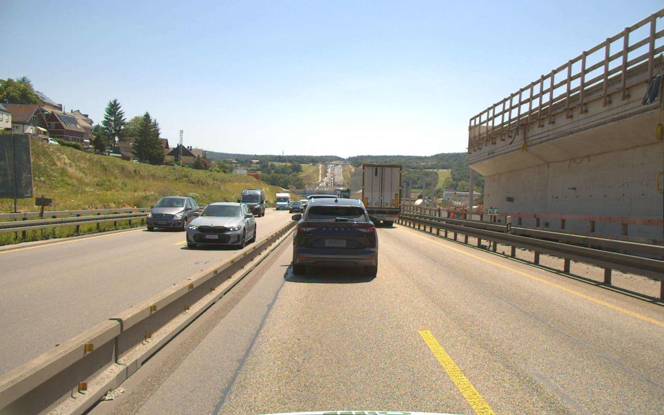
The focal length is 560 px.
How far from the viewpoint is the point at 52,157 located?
65.9m

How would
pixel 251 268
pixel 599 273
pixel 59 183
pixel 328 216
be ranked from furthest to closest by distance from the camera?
pixel 59 183
pixel 599 273
pixel 251 268
pixel 328 216

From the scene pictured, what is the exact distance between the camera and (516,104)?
25983 millimetres

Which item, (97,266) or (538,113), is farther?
(538,113)

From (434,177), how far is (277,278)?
148 ft

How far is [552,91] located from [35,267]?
60.5 feet

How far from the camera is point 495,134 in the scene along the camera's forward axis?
29.5 m

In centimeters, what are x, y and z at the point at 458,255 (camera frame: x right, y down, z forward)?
(378, 152, 1744)

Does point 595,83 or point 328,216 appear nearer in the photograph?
point 328,216

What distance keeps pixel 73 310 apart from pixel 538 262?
12.3 metres

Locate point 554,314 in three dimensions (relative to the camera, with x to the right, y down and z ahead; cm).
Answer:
(318, 154, 817)

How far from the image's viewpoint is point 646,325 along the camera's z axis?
7410 mm

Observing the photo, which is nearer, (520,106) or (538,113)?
(538,113)

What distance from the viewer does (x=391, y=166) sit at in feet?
121

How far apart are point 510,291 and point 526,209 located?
1855 cm

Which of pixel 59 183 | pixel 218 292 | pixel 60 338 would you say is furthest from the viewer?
pixel 59 183

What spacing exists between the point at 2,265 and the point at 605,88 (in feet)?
56.9

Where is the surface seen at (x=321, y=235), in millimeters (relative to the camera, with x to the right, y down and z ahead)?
(-303, 580, 10888)

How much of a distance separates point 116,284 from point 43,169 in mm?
51526

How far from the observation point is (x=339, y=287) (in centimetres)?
1028

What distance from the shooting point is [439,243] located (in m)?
22.5

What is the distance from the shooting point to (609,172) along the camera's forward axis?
1950 centimetres

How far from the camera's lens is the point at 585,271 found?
45.0ft
